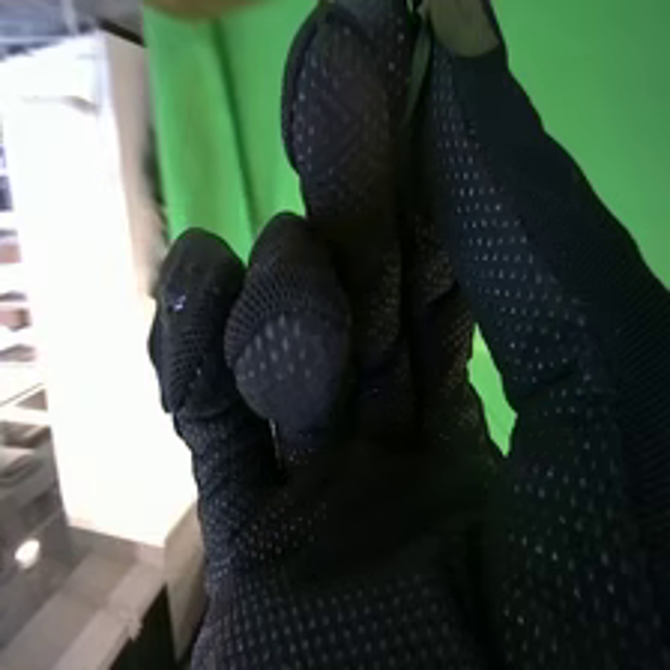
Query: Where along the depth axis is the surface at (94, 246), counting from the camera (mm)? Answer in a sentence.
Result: From where the picture was taken, the surface at (94, 246) is about 2744 mm away.
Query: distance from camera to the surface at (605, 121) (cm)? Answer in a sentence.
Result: The range from the camera to the surface at (605, 121) is 60.9 cm.
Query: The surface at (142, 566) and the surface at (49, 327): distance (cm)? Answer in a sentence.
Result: distance from the surface at (142, 566) to the surface at (49, 327) is roughly 146.7 cm
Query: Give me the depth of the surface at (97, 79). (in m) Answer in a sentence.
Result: The distance between the lens and the surface at (97, 79) is 2.526 m.
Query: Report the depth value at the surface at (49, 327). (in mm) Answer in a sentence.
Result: The camera is separated from the surface at (49, 327) by 2940 mm.
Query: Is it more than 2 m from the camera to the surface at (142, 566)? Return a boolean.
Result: True
